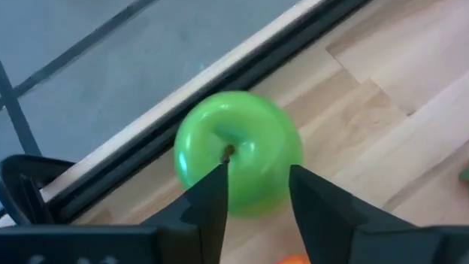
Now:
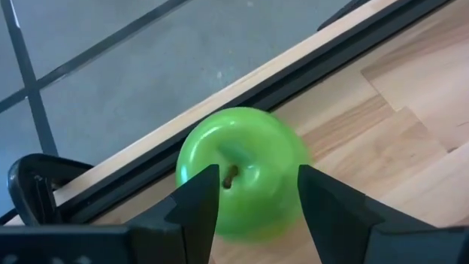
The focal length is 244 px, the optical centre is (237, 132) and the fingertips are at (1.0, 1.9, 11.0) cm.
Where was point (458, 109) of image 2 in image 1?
[415, 76]
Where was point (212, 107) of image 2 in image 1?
[190, 92]
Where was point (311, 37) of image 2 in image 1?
[278, 18]
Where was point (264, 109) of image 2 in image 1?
[243, 88]
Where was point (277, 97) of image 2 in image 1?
[253, 74]
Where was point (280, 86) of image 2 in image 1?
[255, 63]
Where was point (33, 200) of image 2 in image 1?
[20, 199]
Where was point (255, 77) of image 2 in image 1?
[230, 58]
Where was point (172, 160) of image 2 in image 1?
[154, 146]
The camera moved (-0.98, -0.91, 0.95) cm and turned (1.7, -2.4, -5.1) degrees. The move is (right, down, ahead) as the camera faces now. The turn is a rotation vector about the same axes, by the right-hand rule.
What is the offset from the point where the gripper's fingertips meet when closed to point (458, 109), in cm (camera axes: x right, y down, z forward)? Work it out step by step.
Match in image 1: (415, 76)
Lens distortion: small
Without the rotation = (415, 76) rotated by (-1.7, 2.4, 5.1) degrees = (434, 99)
Disparity in x = 434 - 458 = -24 px
Pixels from centre = 434 - 237 = 197 px
Depth = (focal length × move right - pixels from centre × move ahead) / disparity = (244 × (-0.98) - 197 × 0.95) / (-24) = (-239.12 - 187.15) / (-24) = -426.27 / (-24) = 17.8 cm
Right of the camera ≈ 16.4 cm
Down from the camera ≈ -1.7 cm
From the fingertips = (right, down, depth) - fingertips = (16.4, -1.7, 17.8) - (1.0, 1.9, 11.0) = (15.4, -3.6, 6.8) cm
Between the fingers? no
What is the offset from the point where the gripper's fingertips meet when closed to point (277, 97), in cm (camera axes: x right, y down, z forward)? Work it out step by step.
Match in image 1: (253, 74)
Lens distortion: small, but the parallax is too slight for a reliable depth
Depth ≈ 18.8 cm
Right of the camera = (x - centre x) × depth / focal length = (277 - 237) × 18.8 / 244 = 3.1 cm
Down from the camera = (y - centre y) × depth / focal length = (97 - 132) × 18.8 / 244 = -2.7 cm
From the fingertips = (right, down, depth) - fingertips = (3.1, -2.7, 18.8) - (1.0, 1.9, 11.0) = (2.1, -4.6, 7.8) cm
Between the fingers? no
